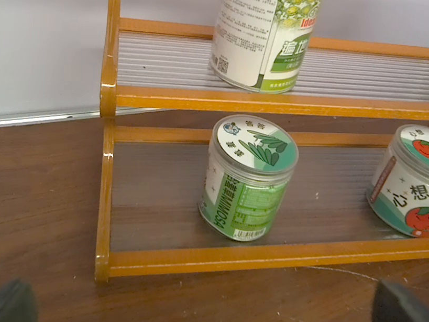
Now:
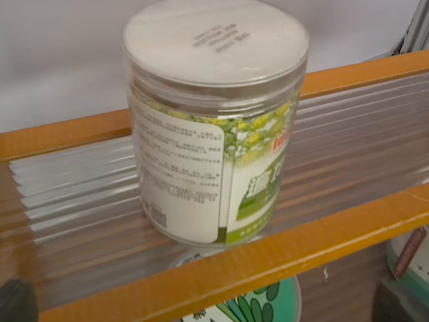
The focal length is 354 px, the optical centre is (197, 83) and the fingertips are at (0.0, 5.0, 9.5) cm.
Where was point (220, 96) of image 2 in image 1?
out of view
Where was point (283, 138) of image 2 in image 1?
[310, 22]
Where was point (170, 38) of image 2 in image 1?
out of view
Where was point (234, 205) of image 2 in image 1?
[271, 57]
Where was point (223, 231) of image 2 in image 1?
[261, 77]
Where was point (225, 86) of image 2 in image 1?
out of view
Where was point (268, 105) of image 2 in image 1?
out of view
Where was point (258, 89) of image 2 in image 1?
out of view
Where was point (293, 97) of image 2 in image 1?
out of view
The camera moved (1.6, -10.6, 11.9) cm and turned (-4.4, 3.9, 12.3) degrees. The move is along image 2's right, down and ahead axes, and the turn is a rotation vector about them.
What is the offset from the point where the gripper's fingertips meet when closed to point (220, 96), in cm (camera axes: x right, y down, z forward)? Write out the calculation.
Match in image 1: out of view, so can't triangulate
Estimated depth: about 13.6 cm
Right of the camera = (x - centre x) * depth / focal length = (220 - 197) * 13.6 / 354 = 0.9 cm
Down from the camera = (y - centre y) * depth / focal length = (96 - 83) * 13.6 / 354 = 0.5 cm
From the fingertips = (right, down, depth) - fingertips = (0.9, 0.5, 13.6) - (0.0, 5.0, 9.5) = (0.9, -4.5, 4.1) cm
Would closing now pinch that exact spot? no
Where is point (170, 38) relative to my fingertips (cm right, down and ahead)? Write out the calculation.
Match in image 1: out of view, so can't triangulate
Estimated depth: about 15.6 cm
Right of the camera = (x - centre x) * depth / focal length = (170 - 197) * 15.6 / 354 = -1.2 cm
Down from the camera = (y - centre y) * depth / focal length = (38 - 83) * 15.6 / 354 = -2.0 cm
From the fingertips = (right, down, depth) - fingertips = (-1.2, -2.0, 15.6) - (0.0, 5.0, 9.5) = (-1.2, -7.0, 6.1) cm
Would closing now pinch that exact spot? no
